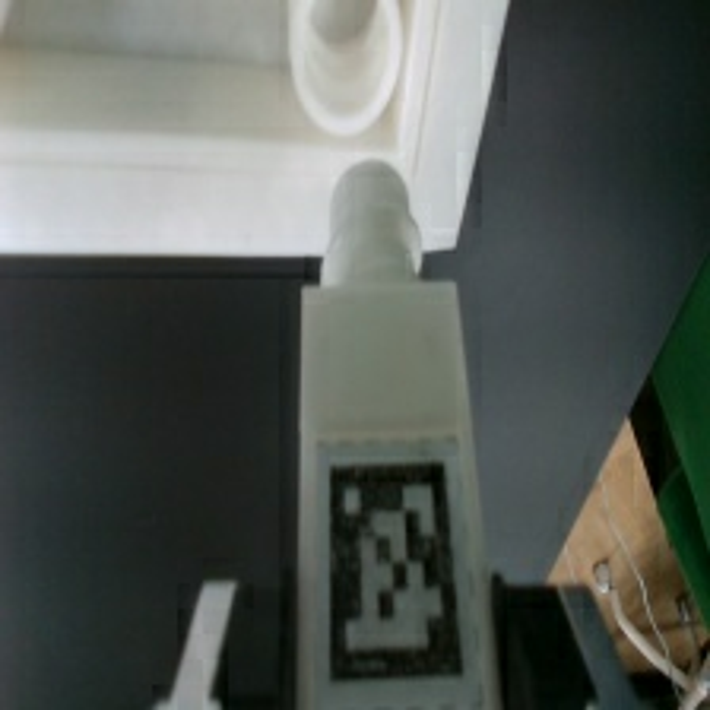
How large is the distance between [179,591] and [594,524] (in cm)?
156.9

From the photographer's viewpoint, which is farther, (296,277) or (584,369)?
(584,369)

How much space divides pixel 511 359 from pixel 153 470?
19.3 cm

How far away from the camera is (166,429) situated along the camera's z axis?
255mm

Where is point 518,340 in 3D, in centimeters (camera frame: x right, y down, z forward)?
(8.2, -0.3, 25.9)

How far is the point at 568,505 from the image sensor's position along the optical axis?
341 mm

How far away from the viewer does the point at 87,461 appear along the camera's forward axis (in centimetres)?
25.7

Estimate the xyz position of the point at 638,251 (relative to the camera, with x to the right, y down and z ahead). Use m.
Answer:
(0.134, -0.026, 0.241)

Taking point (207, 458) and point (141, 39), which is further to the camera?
point (207, 458)

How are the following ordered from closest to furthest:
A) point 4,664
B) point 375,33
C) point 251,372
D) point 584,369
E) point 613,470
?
point 375,33, point 251,372, point 584,369, point 4,664, point 613,470

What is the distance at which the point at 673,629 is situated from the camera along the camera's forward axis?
1972mm

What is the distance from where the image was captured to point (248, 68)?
0.562ft

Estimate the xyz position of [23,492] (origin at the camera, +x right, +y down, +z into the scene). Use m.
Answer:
(-0.175, 0.042, 0.262)

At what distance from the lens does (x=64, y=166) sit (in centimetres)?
15.2

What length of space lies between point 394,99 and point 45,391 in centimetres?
18.1

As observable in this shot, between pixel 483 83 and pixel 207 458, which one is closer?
pixel 483 83

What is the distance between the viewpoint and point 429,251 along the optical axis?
0.739 ft

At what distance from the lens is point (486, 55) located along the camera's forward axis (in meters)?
0.154

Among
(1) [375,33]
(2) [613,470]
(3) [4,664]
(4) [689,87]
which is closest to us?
(1) [375,33]

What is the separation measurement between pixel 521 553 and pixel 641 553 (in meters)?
1.635

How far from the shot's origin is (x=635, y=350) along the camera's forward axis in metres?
0.274

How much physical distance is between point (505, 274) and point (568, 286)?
35mm

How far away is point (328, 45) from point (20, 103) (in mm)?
93
